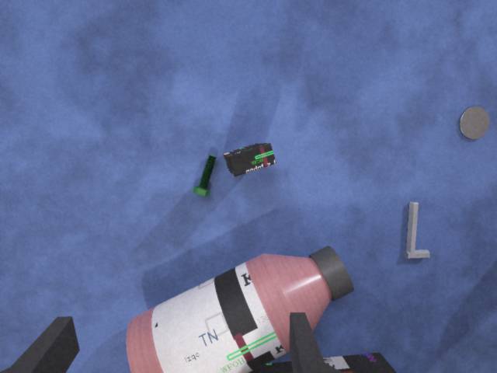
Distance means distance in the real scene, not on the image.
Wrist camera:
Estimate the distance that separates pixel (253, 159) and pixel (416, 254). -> 14.8 centimetres
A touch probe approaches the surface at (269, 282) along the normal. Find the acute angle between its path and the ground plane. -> 42 deg
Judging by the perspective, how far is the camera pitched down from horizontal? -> 80 deg
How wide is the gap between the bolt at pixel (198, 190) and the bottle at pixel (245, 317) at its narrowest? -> 4.7 centimetres
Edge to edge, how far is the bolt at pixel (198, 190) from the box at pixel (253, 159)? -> 0.4 centimetres
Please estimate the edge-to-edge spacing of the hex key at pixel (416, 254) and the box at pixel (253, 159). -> 10.9 centimetres
